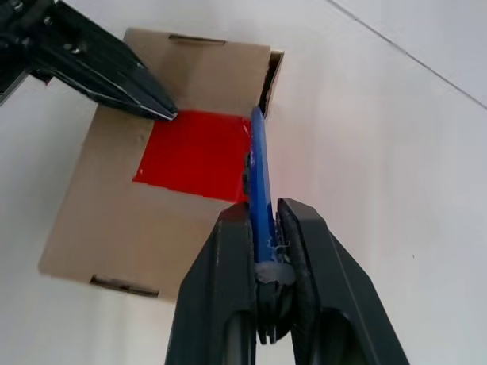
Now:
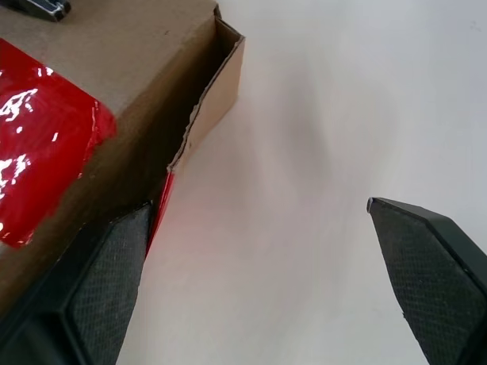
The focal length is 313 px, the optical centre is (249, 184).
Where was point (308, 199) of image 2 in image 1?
hidden
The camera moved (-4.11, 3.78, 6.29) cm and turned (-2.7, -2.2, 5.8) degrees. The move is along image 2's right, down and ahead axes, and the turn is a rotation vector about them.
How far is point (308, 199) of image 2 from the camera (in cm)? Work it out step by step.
In image 1: hidden, so can't triangulate
Depth ~ 13.7 cm
